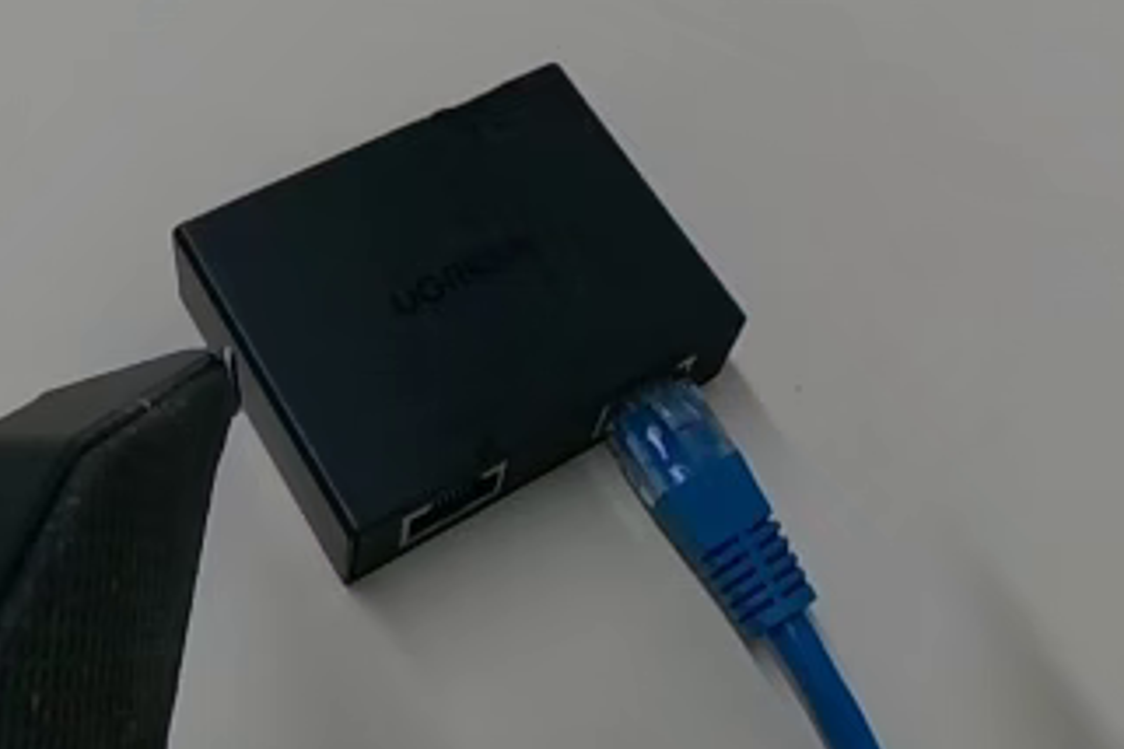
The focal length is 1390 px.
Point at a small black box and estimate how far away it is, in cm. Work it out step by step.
Pixel: (439, 299)
Opposite edges: (369, 143), (552, 462)
Size in pixels = sqrt((552 - 369)^2 + (462 - 143)^2) = 368 px
Actual size: about 4.5 cm
Distance from the camera = focal length * actual size / size in pixels = 1390 * 4.5 / 368 = 17.0 cm
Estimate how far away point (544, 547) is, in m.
0.167
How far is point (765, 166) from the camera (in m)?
0.200
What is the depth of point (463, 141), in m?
0.174
